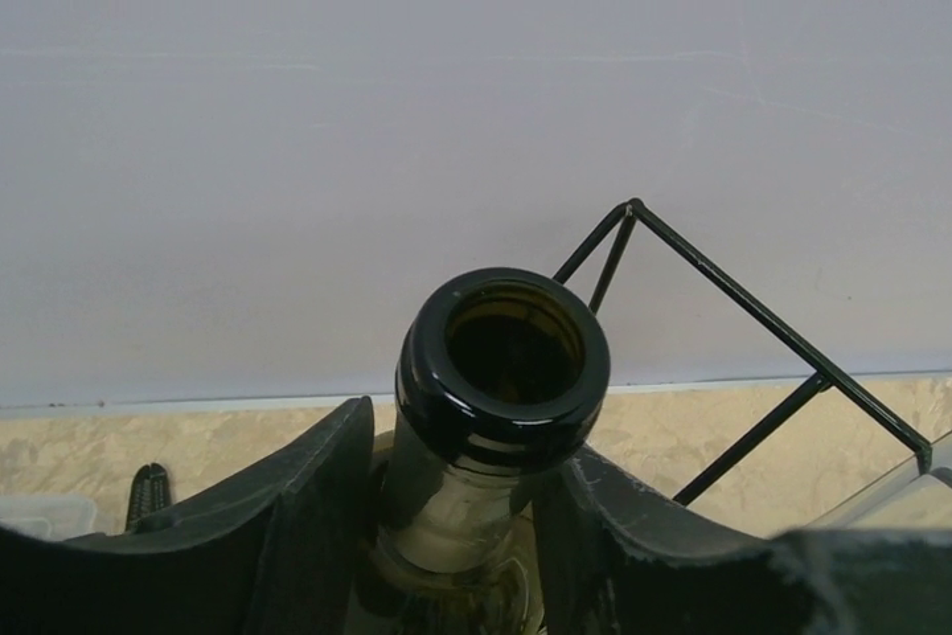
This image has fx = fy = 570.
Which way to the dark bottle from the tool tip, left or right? right
